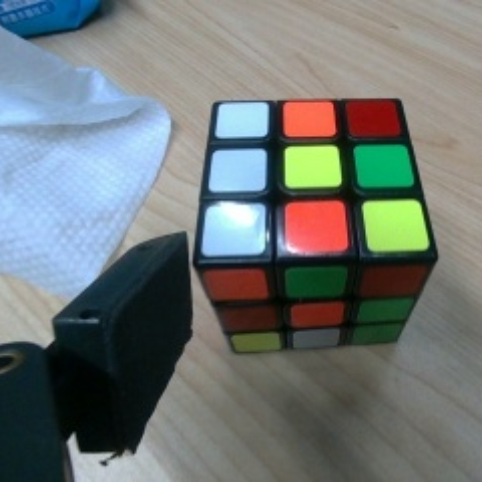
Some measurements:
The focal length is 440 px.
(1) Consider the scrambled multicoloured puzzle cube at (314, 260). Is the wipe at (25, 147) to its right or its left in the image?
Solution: Left.
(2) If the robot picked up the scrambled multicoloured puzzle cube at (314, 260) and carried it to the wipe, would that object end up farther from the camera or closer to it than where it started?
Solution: Farther.
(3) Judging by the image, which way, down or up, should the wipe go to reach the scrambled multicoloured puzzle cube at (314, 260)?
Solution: Down.
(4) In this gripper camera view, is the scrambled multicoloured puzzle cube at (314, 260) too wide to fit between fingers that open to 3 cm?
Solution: Yes.
